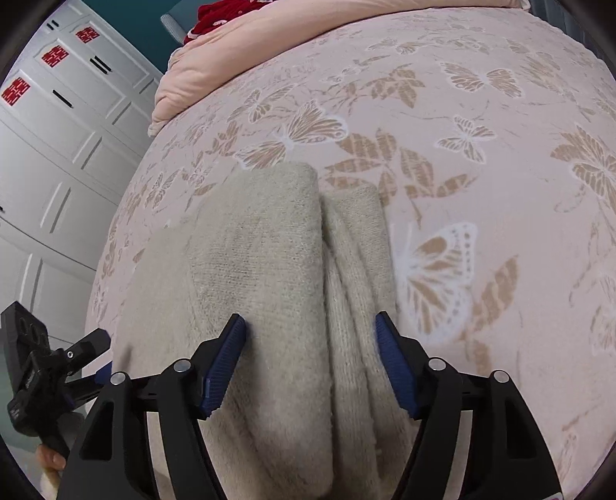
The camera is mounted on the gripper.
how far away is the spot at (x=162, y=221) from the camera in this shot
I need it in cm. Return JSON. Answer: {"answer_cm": 34.3}
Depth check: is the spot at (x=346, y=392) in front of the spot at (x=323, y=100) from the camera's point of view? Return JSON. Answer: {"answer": true}
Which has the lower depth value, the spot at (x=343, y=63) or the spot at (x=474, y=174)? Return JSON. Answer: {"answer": "spot at (x=474, y=174)"}
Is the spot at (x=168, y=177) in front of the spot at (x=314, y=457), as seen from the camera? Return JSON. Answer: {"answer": false}
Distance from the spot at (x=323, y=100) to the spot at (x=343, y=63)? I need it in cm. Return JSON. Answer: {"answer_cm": 14.1}
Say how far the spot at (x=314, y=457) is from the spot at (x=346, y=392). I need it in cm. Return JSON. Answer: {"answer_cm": 3.8}
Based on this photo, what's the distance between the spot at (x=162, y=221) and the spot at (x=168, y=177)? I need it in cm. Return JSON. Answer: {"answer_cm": 13.8}
